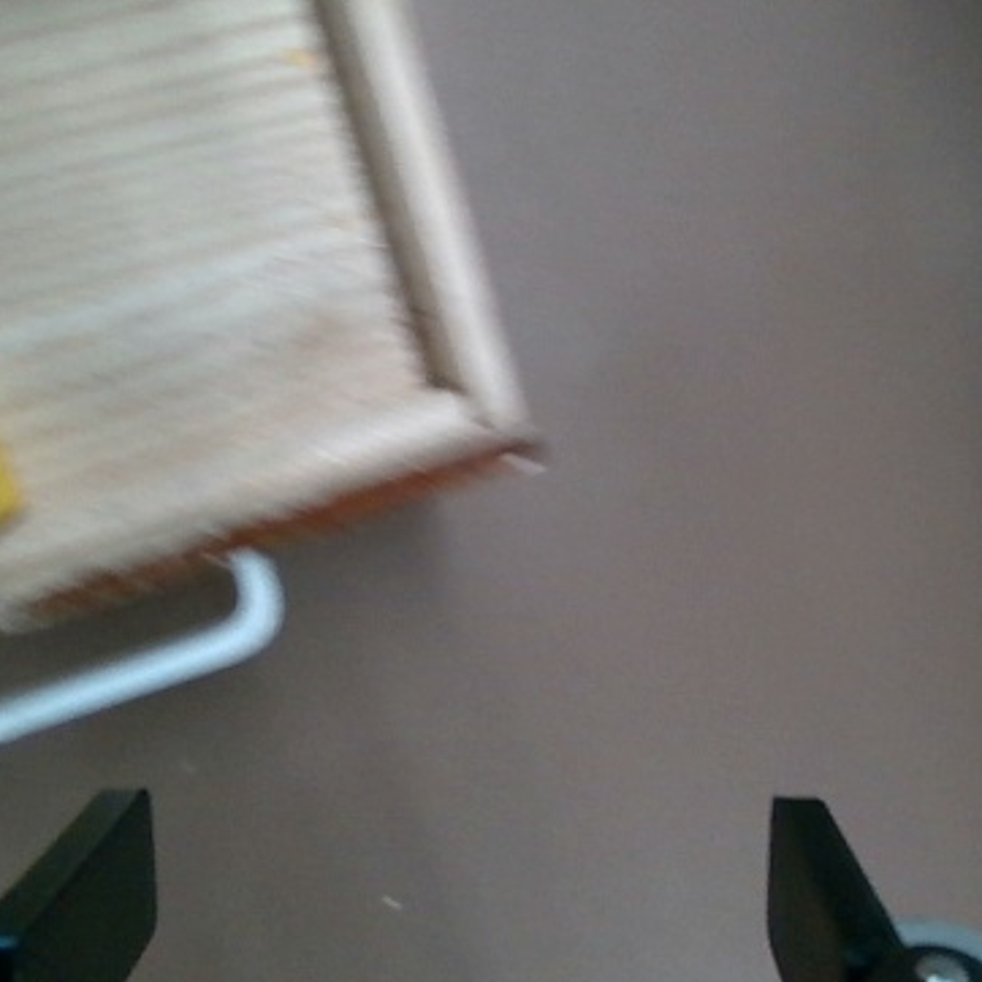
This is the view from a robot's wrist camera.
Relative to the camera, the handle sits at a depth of twenty-nine centimetres.
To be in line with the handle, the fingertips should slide eleven centimetres left.
